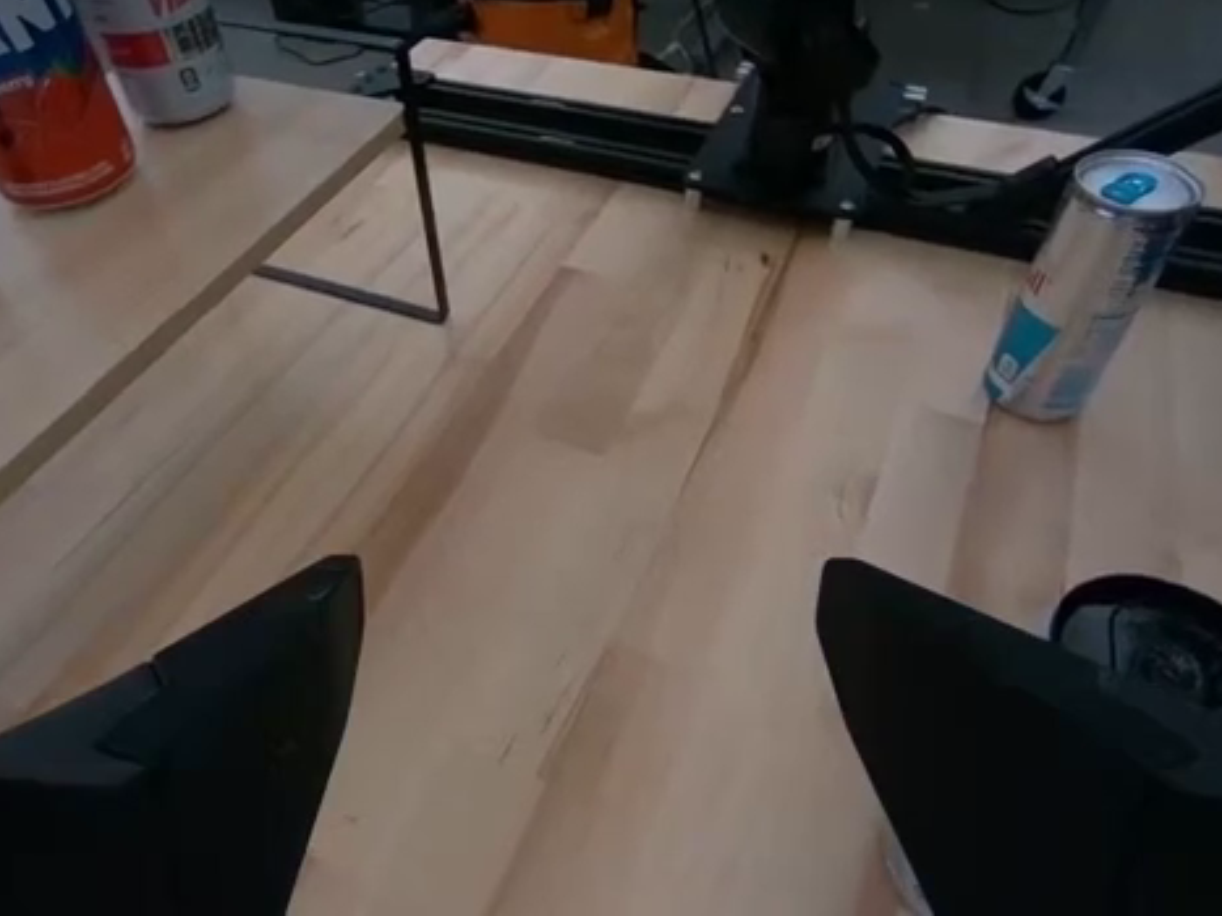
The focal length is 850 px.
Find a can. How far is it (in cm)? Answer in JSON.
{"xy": [1134, 194], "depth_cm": 37.8}
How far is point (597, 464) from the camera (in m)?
0.467
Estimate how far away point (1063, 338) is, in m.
0.425
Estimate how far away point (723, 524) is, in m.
0.435
